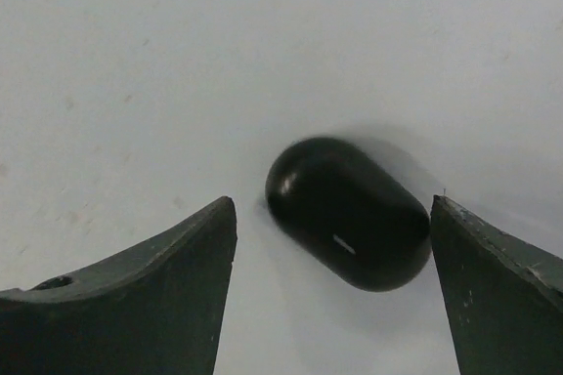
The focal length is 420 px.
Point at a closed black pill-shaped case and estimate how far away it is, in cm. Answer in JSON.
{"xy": [350, 211], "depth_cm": 14.0}
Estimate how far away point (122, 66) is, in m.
0.142
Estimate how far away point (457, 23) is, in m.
0.148
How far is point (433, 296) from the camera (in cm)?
17.8
